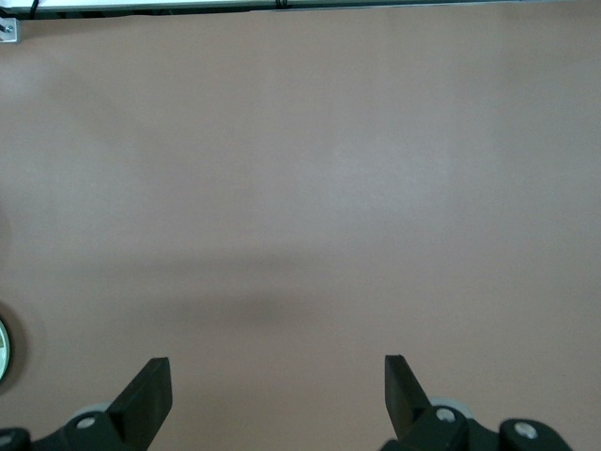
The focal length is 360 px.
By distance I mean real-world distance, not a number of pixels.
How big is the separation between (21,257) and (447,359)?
2.542 feet

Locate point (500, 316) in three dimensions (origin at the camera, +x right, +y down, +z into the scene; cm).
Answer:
(33.6, 15.2, 61.5)

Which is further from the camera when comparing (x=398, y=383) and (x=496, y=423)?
(x=496, y=423)

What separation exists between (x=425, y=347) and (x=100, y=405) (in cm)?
59.2

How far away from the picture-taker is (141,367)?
647 mm

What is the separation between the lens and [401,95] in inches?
23.81

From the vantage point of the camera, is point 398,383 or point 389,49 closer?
point 398,383

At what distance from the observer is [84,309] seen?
64.6 centimetres

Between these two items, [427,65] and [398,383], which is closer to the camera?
[398,383]

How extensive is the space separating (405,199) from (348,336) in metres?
0.254

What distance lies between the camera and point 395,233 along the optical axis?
2.022ft

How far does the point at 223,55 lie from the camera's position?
0.614 metres

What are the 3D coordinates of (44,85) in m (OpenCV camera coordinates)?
(-0.452, -0.248, 0.629)

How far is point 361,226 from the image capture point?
61.8cm

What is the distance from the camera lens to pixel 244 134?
0.619 m

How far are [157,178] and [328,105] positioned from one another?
319 mm

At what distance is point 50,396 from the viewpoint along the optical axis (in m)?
0.656
